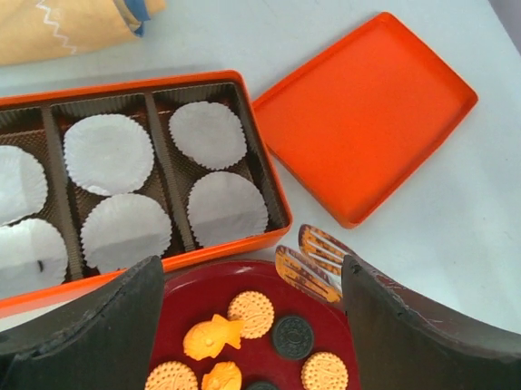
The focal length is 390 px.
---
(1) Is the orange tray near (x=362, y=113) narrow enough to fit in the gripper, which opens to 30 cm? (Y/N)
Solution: Y
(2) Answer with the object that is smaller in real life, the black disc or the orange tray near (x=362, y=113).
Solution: the black disc
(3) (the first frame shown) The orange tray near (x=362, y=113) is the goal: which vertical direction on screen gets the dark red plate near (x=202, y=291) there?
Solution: up
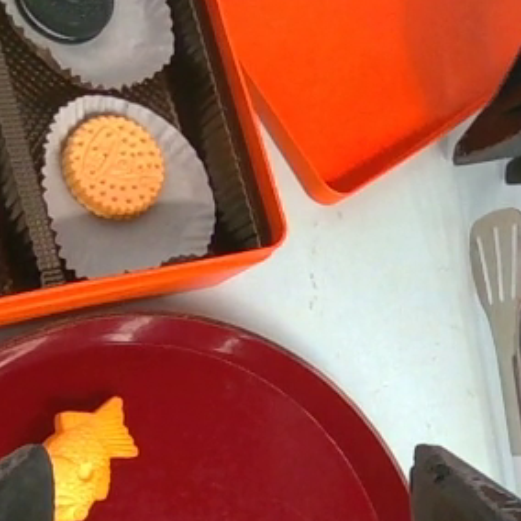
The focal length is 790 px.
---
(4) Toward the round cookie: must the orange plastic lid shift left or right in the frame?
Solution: left
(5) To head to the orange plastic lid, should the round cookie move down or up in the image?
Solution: up
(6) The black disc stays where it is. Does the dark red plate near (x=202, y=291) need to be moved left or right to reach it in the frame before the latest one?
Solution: right
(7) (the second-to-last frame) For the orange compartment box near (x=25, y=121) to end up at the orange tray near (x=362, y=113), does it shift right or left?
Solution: right
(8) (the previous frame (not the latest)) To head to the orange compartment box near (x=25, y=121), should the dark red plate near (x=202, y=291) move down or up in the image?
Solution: up
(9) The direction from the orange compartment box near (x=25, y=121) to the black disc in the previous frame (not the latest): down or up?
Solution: down
